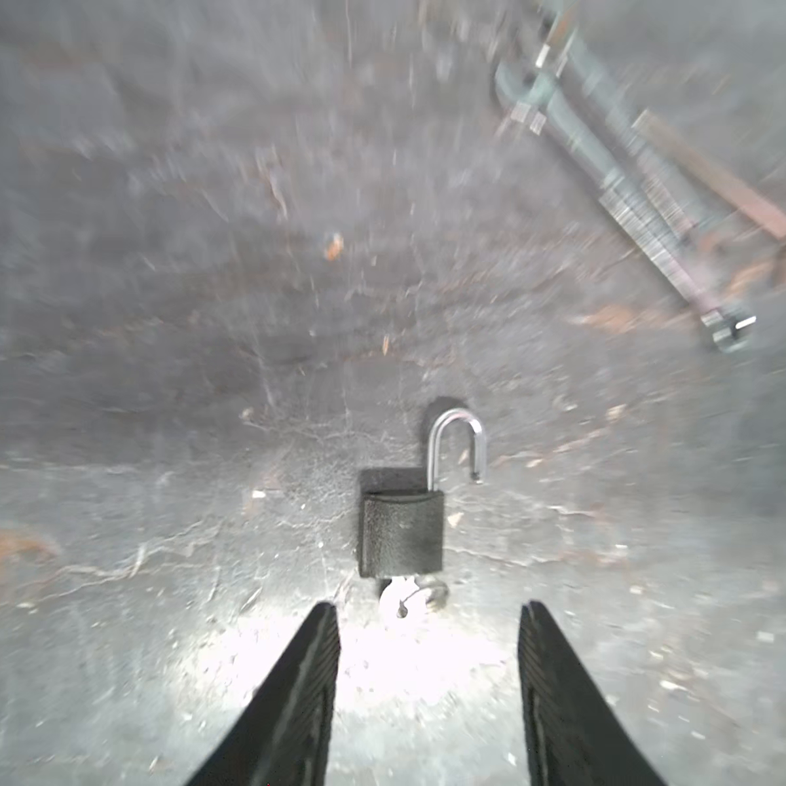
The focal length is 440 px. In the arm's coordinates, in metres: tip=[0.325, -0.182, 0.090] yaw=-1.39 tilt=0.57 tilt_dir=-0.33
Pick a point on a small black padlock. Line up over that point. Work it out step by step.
Small black padlock: at (402, 534)
Spot straight below the gripper: (362, 534)
Gap right in the image ≈ 0.015 m
Gap up in the image ≈ -0.002 m
Image right, in the arm's axes = (cos(yaw), sin(yaw)) = (cos(-1.39), sin(-1.39)) = (0.180, -0.984)
Image up, in the arm's axes = (-sin(yaw), cos(yaw)) = (0.984, 0.180)
Move = gap right · image right + gap up · image up = 0.015 · (0.180, -0.984) + (-0.002) · (0.984, 0.180) = (0.001, -0.015) m
New position = tip + move = (0.325, -0.182) + (0.001, -0.015) = (0.326, -0.197) m
Distance to move = √(0.001² + (-0.015)²) = 0.015 m
Lined up before moving (within 0.02 m)? 0.015 < 0.02, so yes
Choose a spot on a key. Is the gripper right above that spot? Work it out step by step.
Key: at (404, 598)
Spot straight below the gripper: (362, 534)
Gap right in the image ≈ 0.018 m
Gap up in the image ≈ -0.027 m
Image right, in the arm's axes = (cos(yaw), sin(yaw)) = (cos(-1.39), sin(-1.39)) = (0.180, -0.984)
Image up, in the arm's axes = (-sin(yaw), cos(yaw)) = (0.984, 0.180)
Move = gap right · image right + gap up · image up = 0.018 · (0.180, -0.984) + (-0.027) · (0.984, 0.180) = (-0.023, -0.023) m
New position = tip + move = (0.325, -0.182) + (-0.023, -0.023) = (0.302, -0.205) m
Distance to move = √((-0.023)² + (-0.023)²) = 0.033 m
Lined up (within 0.02 m)? 0.033 ≥ 0.02, so no
